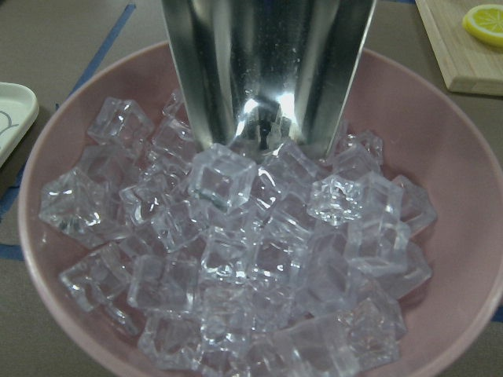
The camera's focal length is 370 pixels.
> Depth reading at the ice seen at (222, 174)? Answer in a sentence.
I'd estimate 18.2 cm.
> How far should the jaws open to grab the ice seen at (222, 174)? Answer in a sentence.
I'd estimate 3.1 cm.
